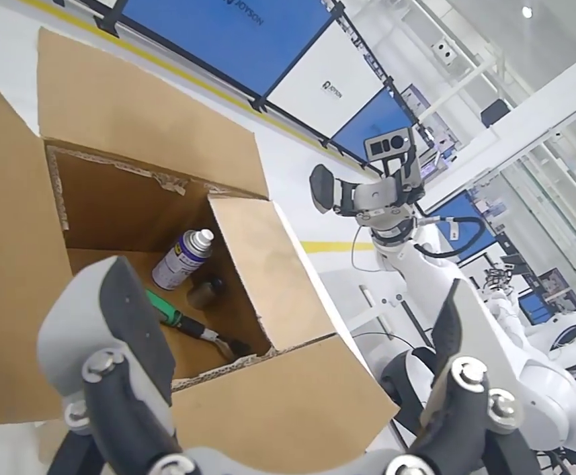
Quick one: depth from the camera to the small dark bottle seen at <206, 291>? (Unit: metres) 0.458m
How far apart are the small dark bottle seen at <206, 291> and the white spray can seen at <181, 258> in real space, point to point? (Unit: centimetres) 6.8cm
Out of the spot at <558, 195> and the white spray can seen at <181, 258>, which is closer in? the white spray can seen at <181, 258>
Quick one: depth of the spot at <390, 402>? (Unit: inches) 14.6in
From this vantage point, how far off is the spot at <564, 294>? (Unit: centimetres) 539.1cm
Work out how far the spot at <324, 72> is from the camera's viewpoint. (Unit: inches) 136.2in
